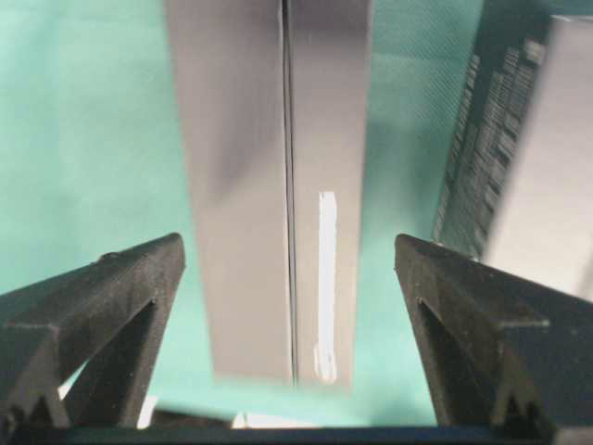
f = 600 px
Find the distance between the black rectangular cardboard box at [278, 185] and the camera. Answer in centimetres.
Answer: approximately 19.1 cm
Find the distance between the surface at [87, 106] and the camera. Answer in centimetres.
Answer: approximately 27.8 cm
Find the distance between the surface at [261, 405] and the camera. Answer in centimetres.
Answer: approximately 37.1 cm
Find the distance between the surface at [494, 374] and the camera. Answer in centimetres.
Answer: approximately 9.9 cm
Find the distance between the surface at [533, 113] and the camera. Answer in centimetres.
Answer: approximately 16.9 cm
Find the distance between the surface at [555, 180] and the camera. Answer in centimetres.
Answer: approximately 17.9 cm
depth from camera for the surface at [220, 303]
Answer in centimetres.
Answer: approximately 22.1 cm
